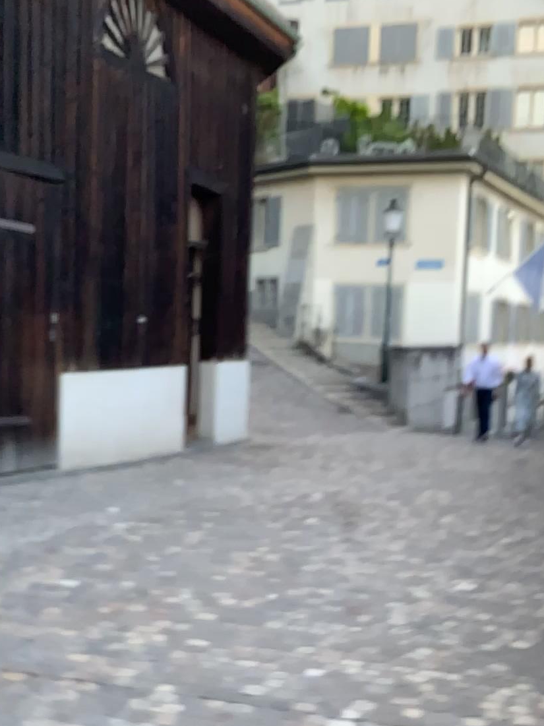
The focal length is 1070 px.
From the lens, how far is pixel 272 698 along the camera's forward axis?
3659 millimetres

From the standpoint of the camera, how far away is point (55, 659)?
4.03 metres

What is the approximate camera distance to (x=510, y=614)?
4790mm

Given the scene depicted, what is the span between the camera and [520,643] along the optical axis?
171 inches

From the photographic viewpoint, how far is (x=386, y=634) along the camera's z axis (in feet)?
14.6

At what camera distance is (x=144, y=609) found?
4767mm
